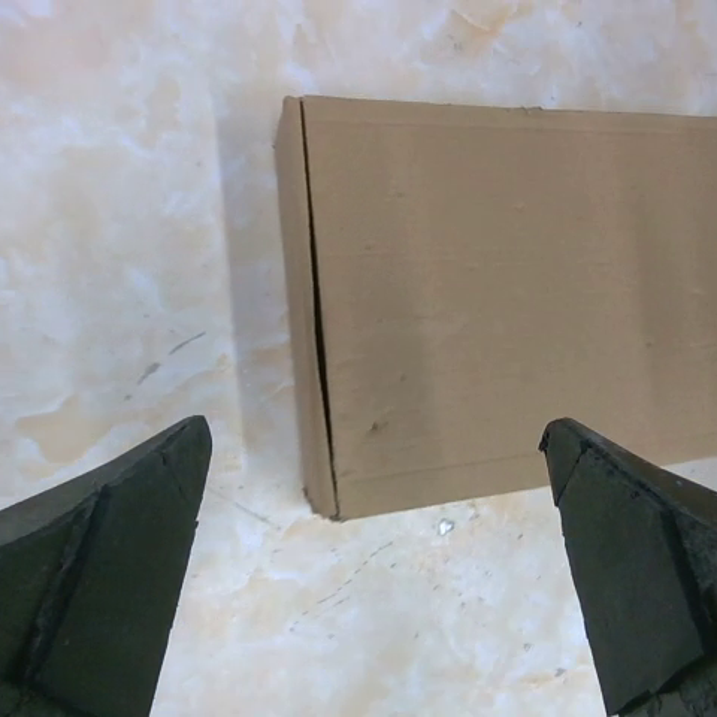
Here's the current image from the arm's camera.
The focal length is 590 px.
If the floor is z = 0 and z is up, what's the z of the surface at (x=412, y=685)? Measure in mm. 0 mm
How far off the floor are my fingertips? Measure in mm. 160 mm
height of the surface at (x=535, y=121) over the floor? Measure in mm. 62 mm
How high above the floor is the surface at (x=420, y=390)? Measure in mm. 62 mm
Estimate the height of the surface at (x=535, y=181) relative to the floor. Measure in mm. 62 mm
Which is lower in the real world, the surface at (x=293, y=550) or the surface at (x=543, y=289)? The surface at (x=293, y=550)
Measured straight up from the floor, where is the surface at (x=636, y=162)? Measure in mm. 62 mm
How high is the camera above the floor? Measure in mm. 303 mm
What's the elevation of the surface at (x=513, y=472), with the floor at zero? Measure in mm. 62 mm
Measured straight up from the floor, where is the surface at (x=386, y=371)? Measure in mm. 62 mm
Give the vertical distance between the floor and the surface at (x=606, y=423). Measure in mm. 62 mm
